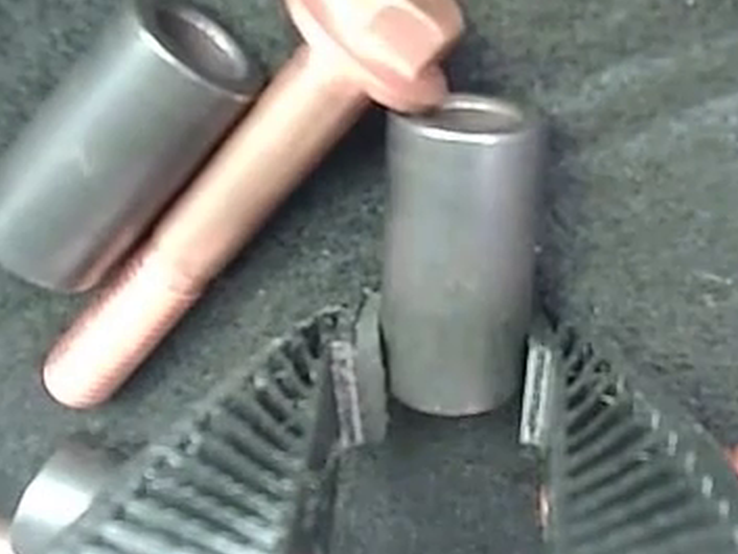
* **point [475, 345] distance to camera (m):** 0.113
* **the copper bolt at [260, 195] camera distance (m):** 0.124
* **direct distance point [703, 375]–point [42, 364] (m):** 0.100
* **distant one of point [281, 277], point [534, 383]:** point [281, 277]
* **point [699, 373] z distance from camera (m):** 0.130
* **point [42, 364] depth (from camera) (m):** 0.155
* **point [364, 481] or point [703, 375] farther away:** point [364, 481]
